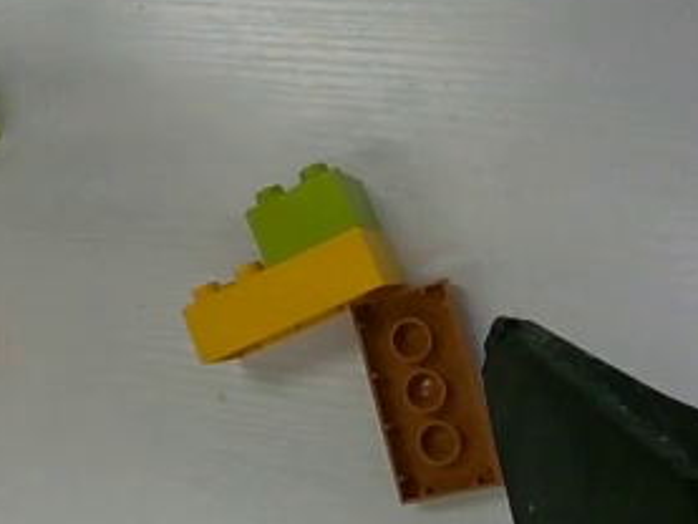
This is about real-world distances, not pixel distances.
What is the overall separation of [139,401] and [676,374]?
17.3 centimetres

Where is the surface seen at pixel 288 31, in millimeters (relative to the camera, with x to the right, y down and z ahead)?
(-21, -79, 336)

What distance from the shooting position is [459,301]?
318 millimetres

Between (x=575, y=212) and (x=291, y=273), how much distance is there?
0.088 metres

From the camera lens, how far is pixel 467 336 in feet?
1.041

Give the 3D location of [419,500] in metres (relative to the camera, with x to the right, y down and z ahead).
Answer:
(0.020, 0.071, 0.307)

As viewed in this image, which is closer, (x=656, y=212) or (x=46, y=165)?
(x=656, y=212)

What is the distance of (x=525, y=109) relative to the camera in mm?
315

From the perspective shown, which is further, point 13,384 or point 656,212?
point 13,384

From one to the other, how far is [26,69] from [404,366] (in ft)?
0.590

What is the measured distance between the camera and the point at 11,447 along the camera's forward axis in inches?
14.09

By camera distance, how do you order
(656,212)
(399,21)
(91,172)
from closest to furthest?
(656,212) → (399,21) → (91,172)

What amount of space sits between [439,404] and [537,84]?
4.05 inches

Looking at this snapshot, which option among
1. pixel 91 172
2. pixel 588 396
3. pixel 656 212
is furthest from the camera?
pixel 91 172

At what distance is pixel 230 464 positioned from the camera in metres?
0.336

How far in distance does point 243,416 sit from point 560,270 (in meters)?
0.113

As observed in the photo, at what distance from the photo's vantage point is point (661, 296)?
304 millimetres

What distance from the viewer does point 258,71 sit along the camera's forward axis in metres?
0.338

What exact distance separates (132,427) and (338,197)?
11.6cm

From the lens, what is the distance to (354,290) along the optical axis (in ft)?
0.969

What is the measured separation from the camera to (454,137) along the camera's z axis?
0.320 m

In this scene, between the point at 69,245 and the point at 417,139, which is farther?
the point at 69,245

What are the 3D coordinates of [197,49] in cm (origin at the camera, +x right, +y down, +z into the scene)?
(-5.3, -7.5, 34.4)
